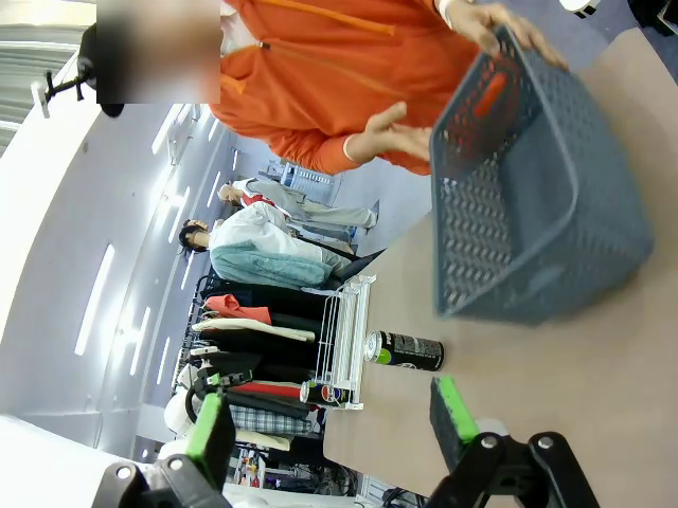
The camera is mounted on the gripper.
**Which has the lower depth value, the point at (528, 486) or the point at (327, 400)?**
The point at (528, 486).

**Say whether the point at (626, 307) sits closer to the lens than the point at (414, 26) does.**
Yes.

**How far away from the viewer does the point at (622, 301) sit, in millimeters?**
About 310 mm.

